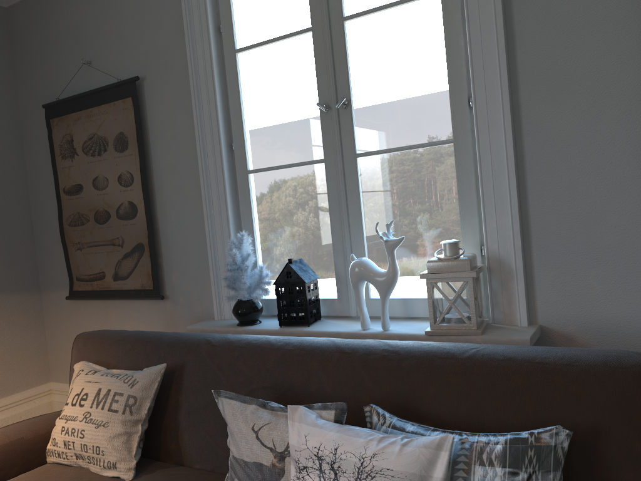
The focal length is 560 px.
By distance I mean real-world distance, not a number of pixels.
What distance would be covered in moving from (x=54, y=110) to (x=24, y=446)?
1897 millimetres

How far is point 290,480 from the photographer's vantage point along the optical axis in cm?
146

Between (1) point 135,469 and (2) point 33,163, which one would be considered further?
(2) point 33,163

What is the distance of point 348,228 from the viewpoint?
234 centimetres

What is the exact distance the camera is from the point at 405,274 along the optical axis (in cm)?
223

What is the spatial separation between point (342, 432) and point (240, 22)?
1.92m

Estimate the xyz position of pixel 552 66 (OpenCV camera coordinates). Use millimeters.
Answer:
(773, -567, 1850)

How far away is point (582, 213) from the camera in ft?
6.05

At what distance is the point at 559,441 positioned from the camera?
4.10ft

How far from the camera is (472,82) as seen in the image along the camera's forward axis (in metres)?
1.98

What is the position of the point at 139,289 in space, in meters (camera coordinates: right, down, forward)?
(-0.95, 0.28, 2.92)

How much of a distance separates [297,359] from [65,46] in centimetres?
241

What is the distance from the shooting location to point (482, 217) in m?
2.07

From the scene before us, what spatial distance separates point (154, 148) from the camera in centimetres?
282

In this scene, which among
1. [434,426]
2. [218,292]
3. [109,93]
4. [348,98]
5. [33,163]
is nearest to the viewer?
[434,426]

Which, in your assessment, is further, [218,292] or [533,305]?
[218,292]

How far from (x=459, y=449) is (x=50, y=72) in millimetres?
3035

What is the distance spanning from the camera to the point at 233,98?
2591mm

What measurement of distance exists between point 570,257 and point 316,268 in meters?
1.04

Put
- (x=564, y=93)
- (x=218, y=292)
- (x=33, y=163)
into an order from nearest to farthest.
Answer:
(x=564, y=93)
(x=218, y=292)
(x=33, y=163)

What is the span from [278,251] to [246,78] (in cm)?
81

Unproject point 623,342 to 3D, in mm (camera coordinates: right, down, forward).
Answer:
(990, 346, 1815)

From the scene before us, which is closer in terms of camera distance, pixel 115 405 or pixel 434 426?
pixel 434 426
